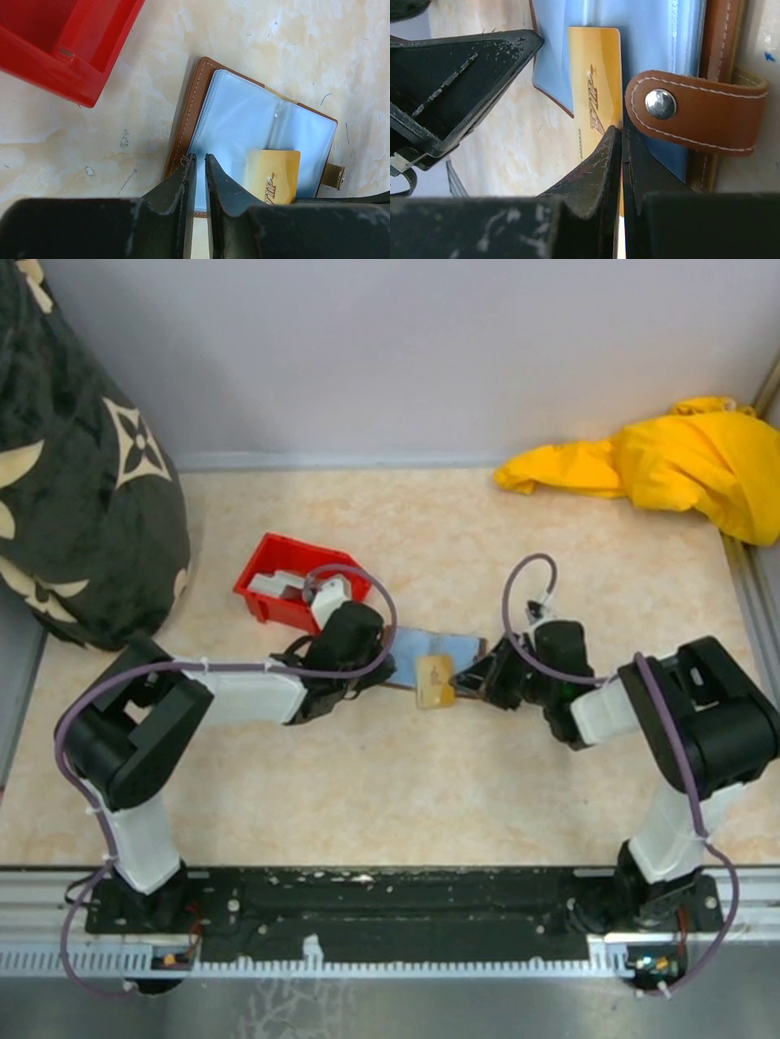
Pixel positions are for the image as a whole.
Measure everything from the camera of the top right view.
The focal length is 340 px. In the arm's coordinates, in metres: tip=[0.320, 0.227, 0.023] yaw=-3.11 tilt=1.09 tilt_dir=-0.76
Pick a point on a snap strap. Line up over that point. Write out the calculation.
Snap strap: at (694, 111)
Spot straight below the gripper: (643, 128)
Offset right in the image ≈ 0.051 m
Offset up in the image ≈ 0.022 m
Image right, in the arm's axes = (cos(yaw), sin(yaw)) = (cos(-3.11), sin(-3.11)) = (-1.000, -0.032)
Image up, in the arm's axes = (-sin(yaw), cos(yaw)) = (0.032, -1.000)
Move = offset right * image right + offset up * image up = 0.051 * (-1.000, -0.032) + 0.022 * (0.032, -1.000) = (-0.050, -0.024) m
Goal = tip + move = (0.320, 0.227) + (-0.050, -0.024) = (0.270, 0.203) m
Length of the move = sqrt((-0.050)^2 + (-0.024)^2) = 0.055 m
Lined up already (within 0.02 m)? 0.055 >= 0.02, so no
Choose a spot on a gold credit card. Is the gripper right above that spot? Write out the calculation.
Gold credit card: at (596, 87)
Spot straight below the gripper: (643, 128)
Offset right in the image ≈ -0.019 m
Offset up in the image ≈ 0.018 m
Image right, in the arm's axes = (cos(yaw), sin(yaw)) = (cos(-3.11), sin(-3.11)) = (-1.000, -0.032)
Image up, in the arm's axes = (-sin(yaw), cos(yaw)) = (0.032, -1.000)
Move = offset right * image right + offset up * image up = -0.019 * (-1.000, -0.032) + 0.018 * (0.032, -1.000) = (0.020, -0.017) m
Goal = tip + move = (0.320, 0.227) + (0.020, -0.017) = (0.340, 0.210) m
Length of the move = sqrt(0.020^2 + (-0.017)^2) = 0.026 m
Lined up (within 0.02 m)? 0.026 >= 0.02, so no
